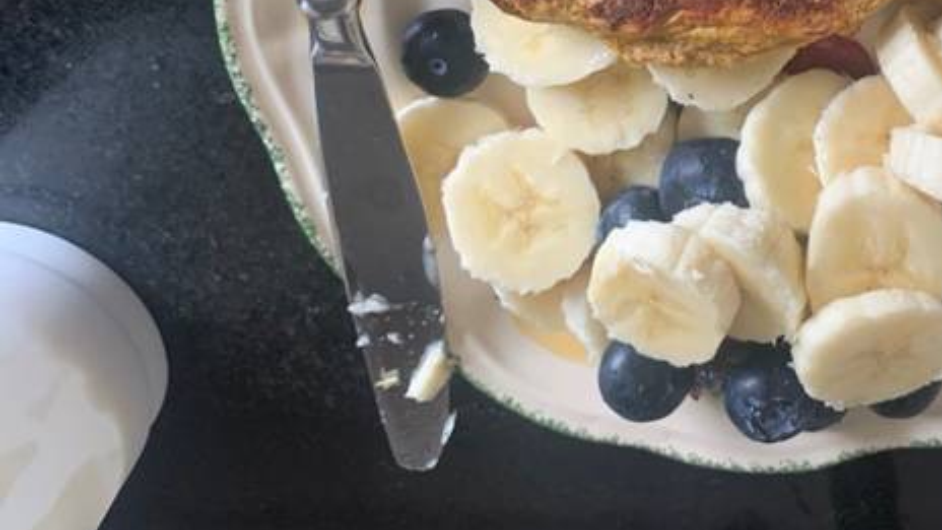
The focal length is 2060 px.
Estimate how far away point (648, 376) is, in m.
0.39
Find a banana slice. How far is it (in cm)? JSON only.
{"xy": [878, 348], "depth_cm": 38.5}
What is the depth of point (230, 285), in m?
0.44
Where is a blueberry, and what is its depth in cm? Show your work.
Position in the image: (770, 399)
Edges: (731, 370), (823, 427)
Apparent size = sqrt((823 - 731)**2 + (427 - 370)**2) = 108 px
Actual size ~ 2.1 cm
Depth = focal length * actual size / apparent size = 2060 * 2.1 / 108 = 40.1 cm
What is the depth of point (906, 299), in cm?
38.1
